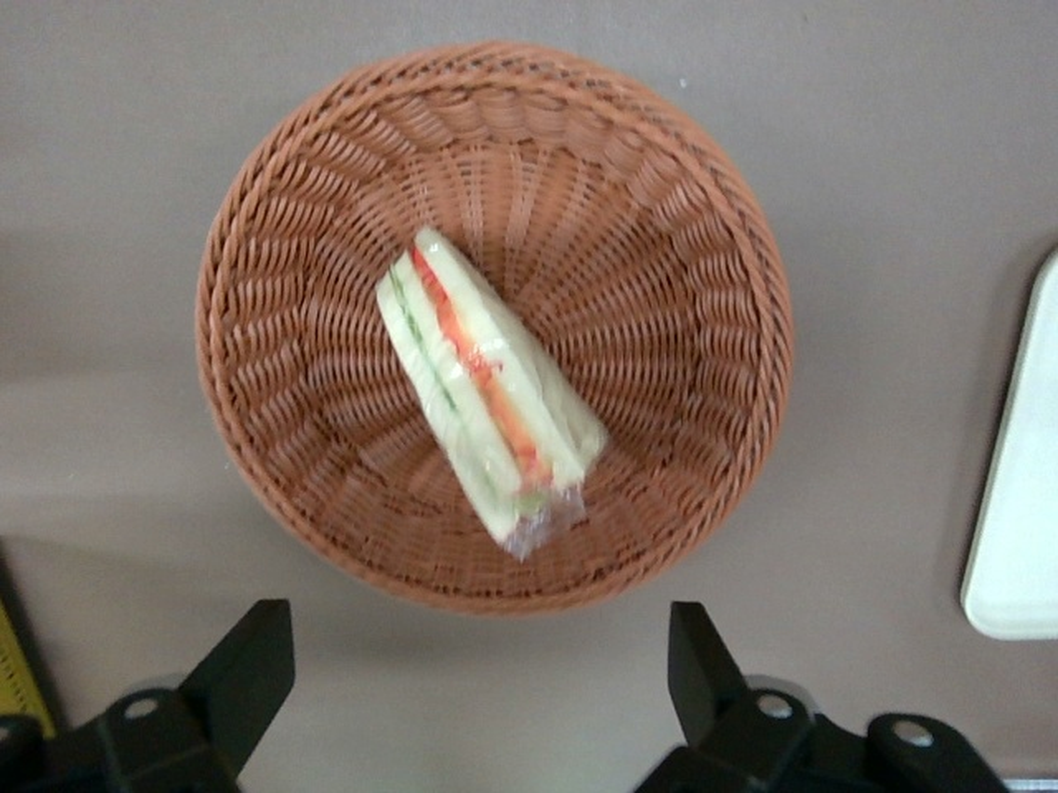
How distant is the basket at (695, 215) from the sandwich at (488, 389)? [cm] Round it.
13 centimeters
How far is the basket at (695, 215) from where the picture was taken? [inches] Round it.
12 inches from the camera.
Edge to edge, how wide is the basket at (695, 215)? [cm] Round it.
My estimate is 29 centimeters.
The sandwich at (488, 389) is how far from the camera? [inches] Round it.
Estimated at 11 inches.
